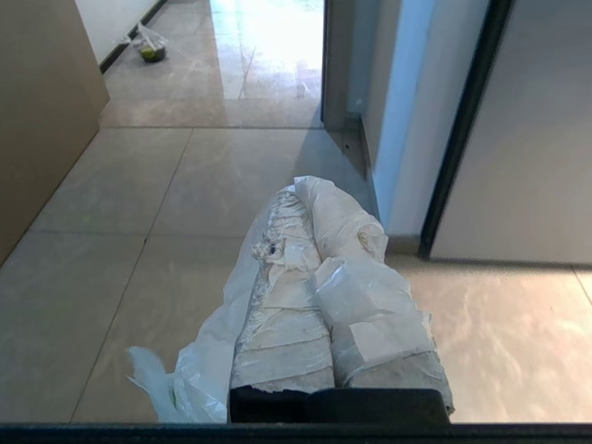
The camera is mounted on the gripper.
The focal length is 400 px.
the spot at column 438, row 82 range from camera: 80 centimetres
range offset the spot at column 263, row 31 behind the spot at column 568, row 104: 163 centimetres
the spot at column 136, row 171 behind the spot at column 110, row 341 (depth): 48 centimetres
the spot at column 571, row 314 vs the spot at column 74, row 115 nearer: the spot at column 571, row 314
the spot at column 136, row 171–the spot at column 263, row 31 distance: 142 centimetres
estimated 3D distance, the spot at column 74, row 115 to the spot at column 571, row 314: 169 centimetres
